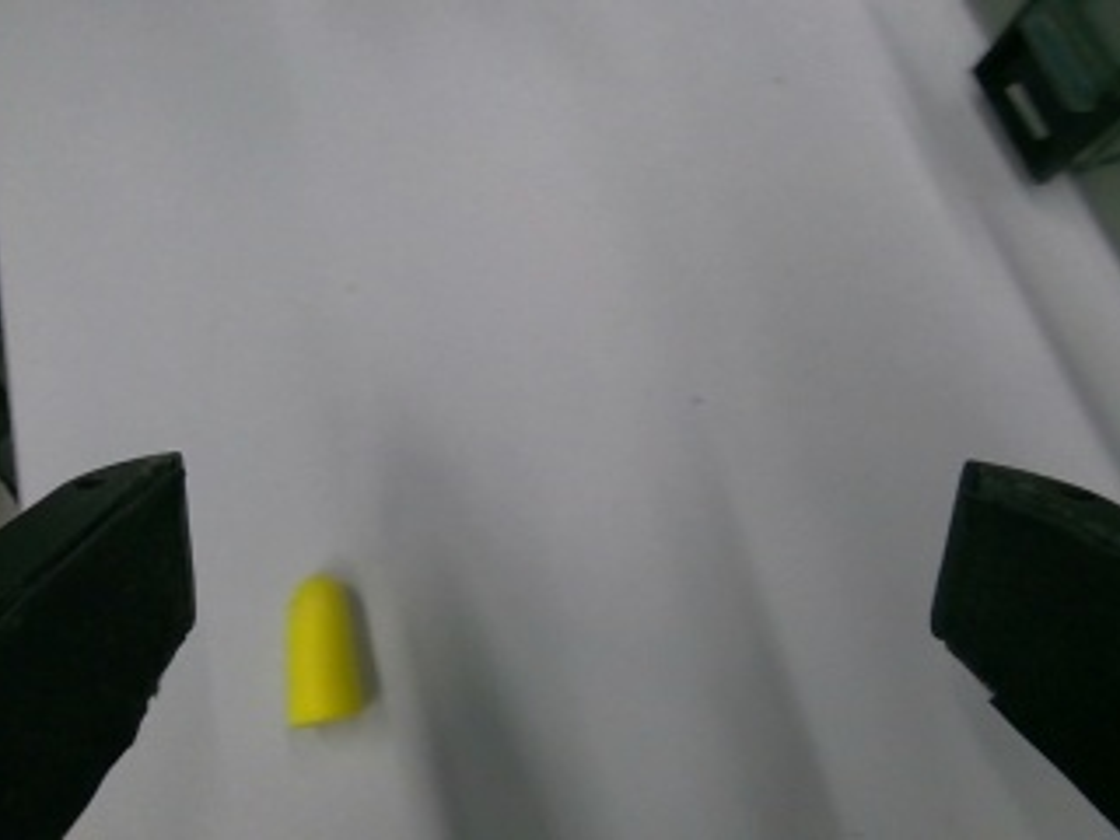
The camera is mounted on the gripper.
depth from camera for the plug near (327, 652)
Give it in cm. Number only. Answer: 12.7
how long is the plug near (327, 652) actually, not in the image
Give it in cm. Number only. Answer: 2.4
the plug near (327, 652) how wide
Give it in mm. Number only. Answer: 12
